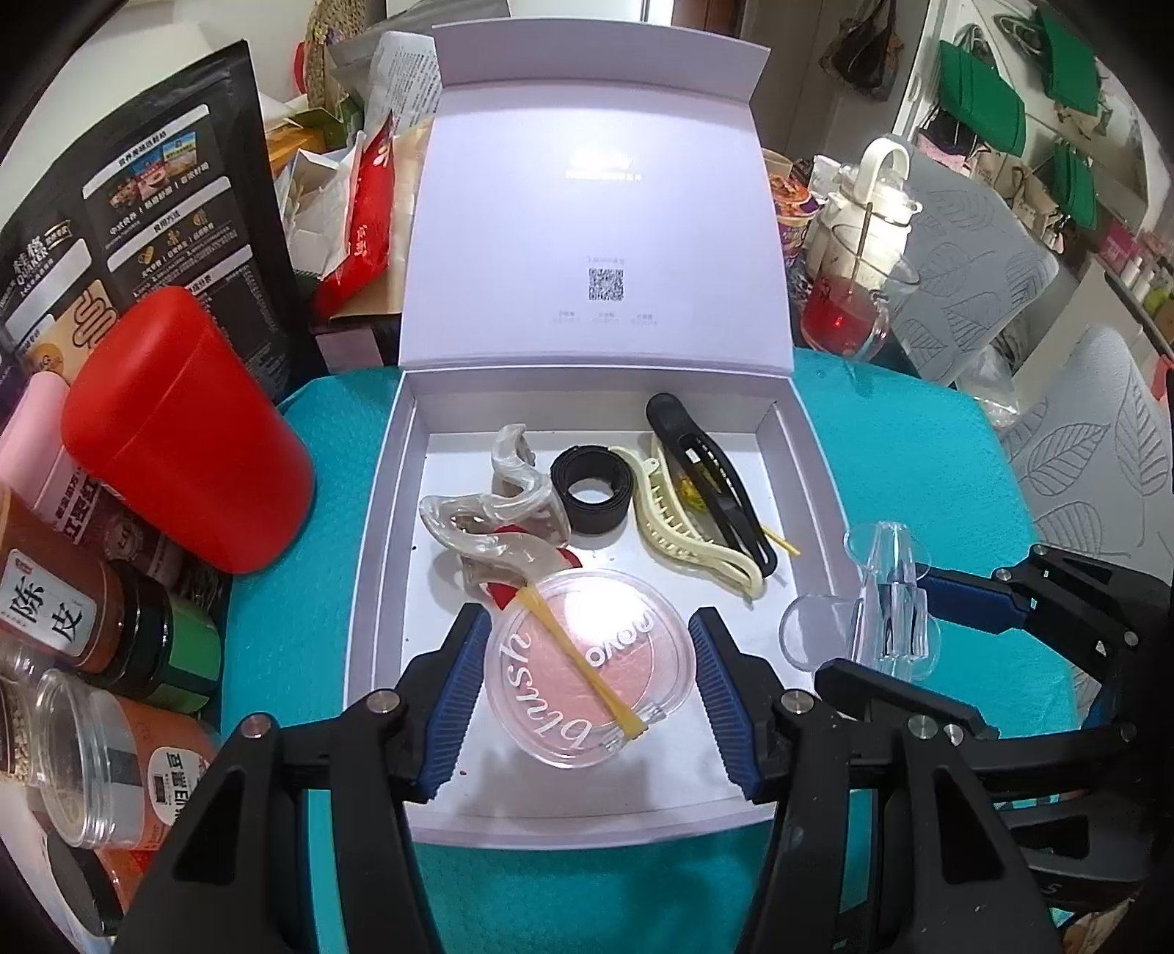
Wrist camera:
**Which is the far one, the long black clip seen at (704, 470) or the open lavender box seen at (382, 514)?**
The long black clip is deeper.

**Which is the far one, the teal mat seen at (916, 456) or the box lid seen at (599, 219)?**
The teal mat is deeper.

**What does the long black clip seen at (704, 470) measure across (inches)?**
I'd estimate 0.9 in.

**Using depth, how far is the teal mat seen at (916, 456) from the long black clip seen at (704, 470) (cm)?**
My estimate is 21.0 cm.

